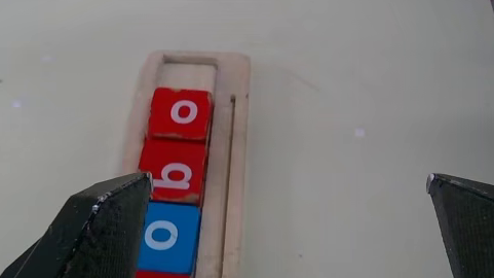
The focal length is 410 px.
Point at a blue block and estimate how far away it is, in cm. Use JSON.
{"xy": [169, 236], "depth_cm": 17.5}
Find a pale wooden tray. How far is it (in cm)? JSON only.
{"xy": [220, 74], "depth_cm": 23.0}
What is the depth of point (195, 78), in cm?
22.8
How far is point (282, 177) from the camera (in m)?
0.201
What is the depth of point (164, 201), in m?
0.184
